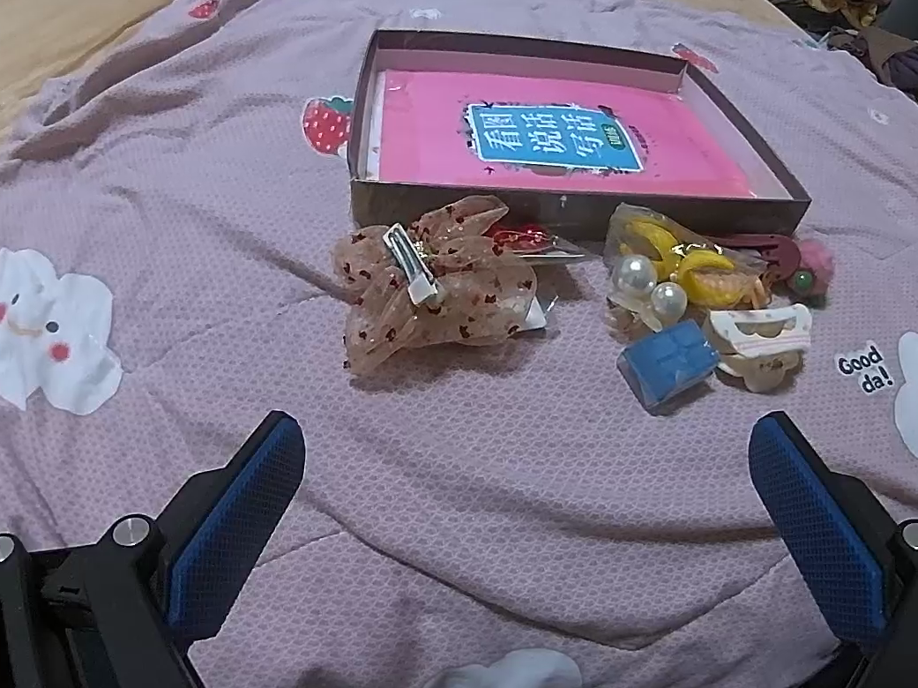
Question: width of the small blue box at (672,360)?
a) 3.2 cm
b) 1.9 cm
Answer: a

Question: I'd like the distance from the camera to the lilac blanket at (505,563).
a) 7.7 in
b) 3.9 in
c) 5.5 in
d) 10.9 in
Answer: a

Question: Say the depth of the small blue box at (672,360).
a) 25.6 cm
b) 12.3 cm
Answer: a

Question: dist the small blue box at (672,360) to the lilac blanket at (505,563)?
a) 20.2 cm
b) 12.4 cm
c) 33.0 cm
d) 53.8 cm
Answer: b

